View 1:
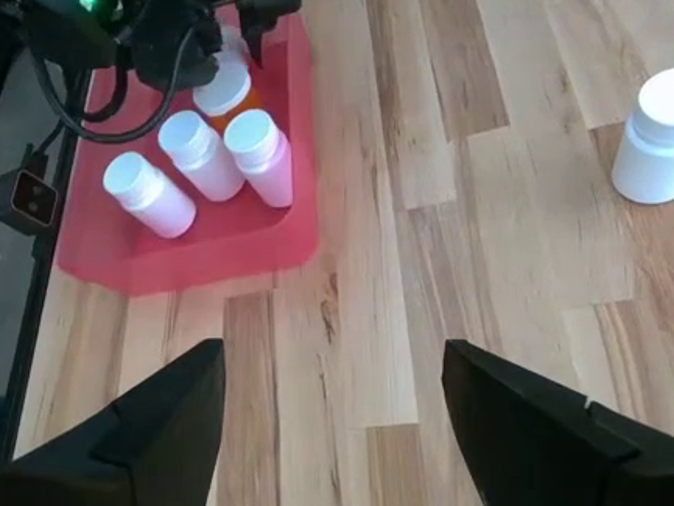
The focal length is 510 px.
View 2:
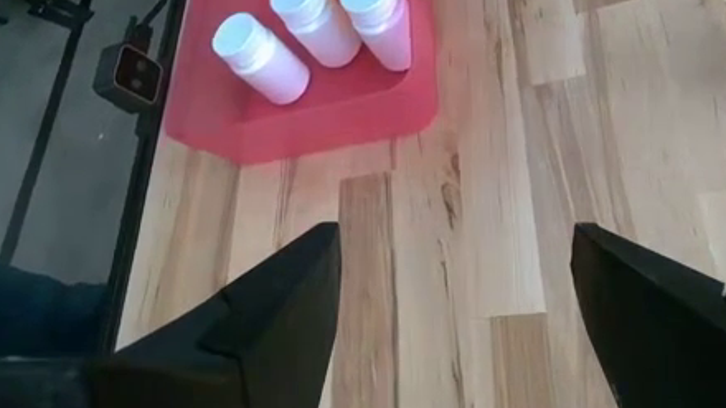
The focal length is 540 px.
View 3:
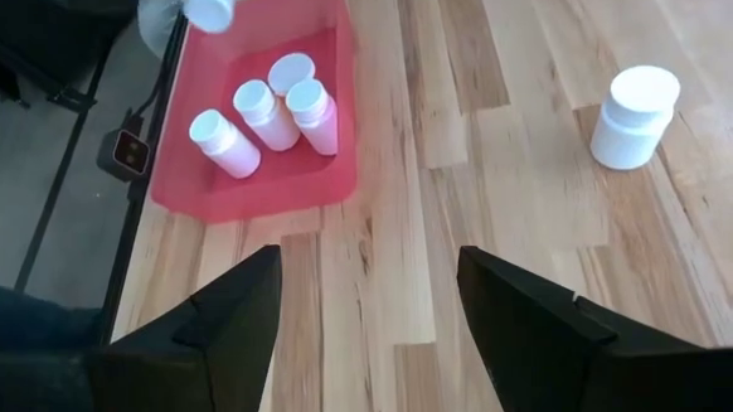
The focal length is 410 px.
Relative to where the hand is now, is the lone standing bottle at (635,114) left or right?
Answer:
Right.
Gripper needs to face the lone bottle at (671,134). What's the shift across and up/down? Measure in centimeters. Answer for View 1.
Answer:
17.3 cm to the right, 3.2 cm up.
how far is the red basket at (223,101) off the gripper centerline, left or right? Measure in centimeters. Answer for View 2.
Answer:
16.9 cm to the left.
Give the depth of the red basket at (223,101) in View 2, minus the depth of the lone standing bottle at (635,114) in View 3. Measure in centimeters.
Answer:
19.0 cm.
